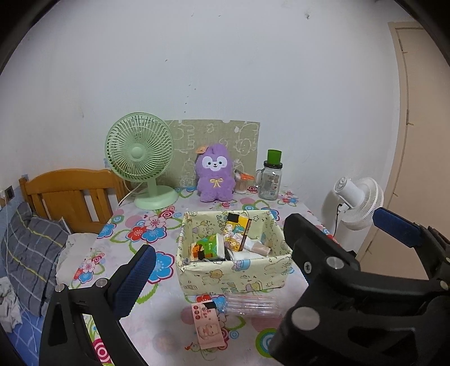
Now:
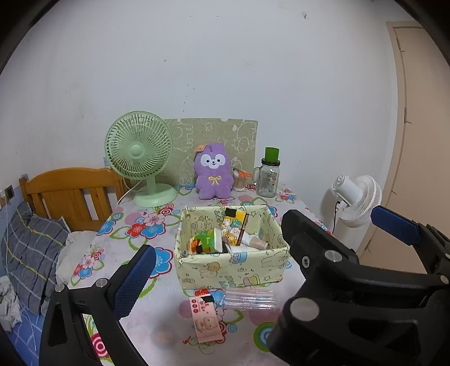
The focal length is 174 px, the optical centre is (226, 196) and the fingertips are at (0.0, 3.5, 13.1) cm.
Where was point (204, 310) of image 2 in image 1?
[206, 317]
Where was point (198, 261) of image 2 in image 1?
[201, 268]
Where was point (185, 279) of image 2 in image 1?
[187, 285]
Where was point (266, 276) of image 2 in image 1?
[269, 282]
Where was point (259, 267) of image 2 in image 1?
[262, 273]
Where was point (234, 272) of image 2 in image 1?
[236, 279]
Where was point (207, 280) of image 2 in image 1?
[209, 286]
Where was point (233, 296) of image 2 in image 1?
[235, 303]
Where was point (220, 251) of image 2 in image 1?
[222, 257]
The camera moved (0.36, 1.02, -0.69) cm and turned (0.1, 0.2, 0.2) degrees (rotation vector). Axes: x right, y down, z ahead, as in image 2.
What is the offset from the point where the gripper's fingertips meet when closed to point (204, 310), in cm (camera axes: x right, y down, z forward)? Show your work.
Same point in image 1: (206, 317)
Lens distortion: too large to triangulate
Depth ≈ 24.5 cm
Right of the camera ≈ -3.8 cm
Down from the camera ≈ 19.2 cm
Offset = (right, down, depth) - fingertips = (-3.8, 19.2, 24.5) - (0.0, 3.5, 13.1) = (-3.8, 15.7, 11.4) cm
Would the fingertips close on that exact spot? no
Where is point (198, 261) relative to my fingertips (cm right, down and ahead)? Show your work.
Same point in image 1: (201, 268)
Lens distortion: small
With the camera's turn undone = (201, 268) rotated by (-0.1, -0.2, -0.2) degrees = (201, 268)
Shift in y = 268 - 261 = 7 px, too small to triangulate
Depth ≈ 24.7 cm
Right of the camera ≈ -4.2 cm
Down from the camera ≈ 9.8 cm
Offset = (right, down, depth) - fingertips = (-4.2, 9.8, 24.7) - (0.0, 3.5, 13.1) = (-4.2, 6.3, 11.6) cm
Would the fingertips close on that exact spot? no
